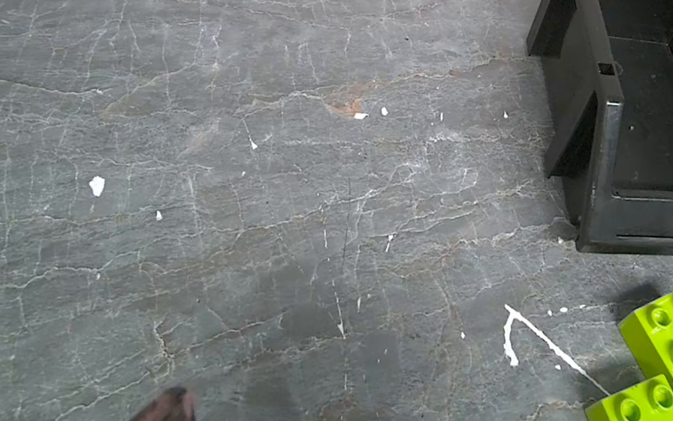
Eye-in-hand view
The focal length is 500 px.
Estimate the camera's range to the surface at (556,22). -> 27.1 centimeters
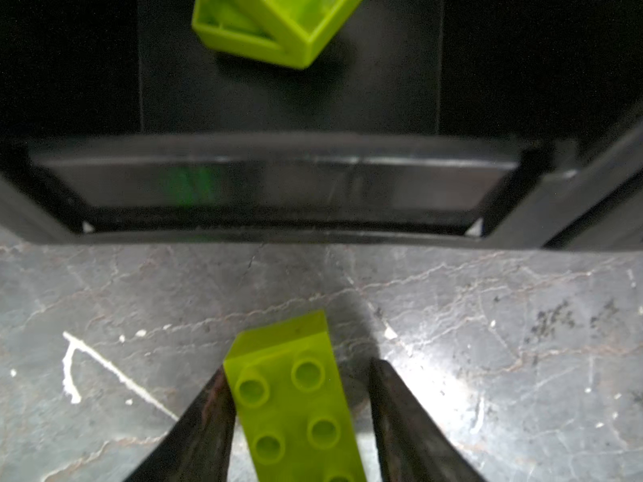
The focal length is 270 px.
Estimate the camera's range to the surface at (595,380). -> 10.6 centimeters
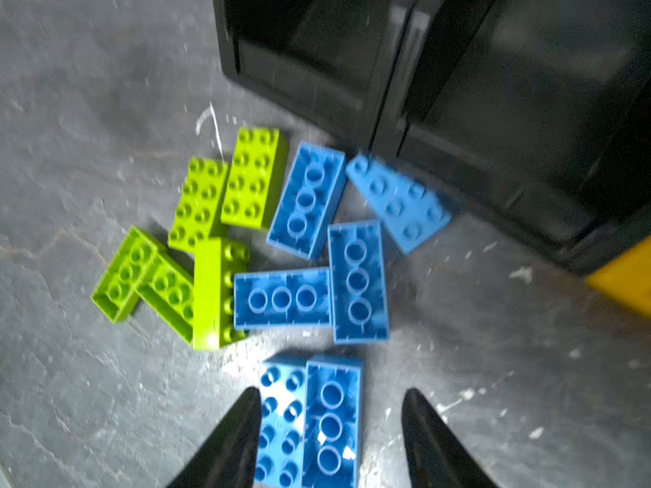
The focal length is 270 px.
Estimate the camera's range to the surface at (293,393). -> 16.4 centimeters
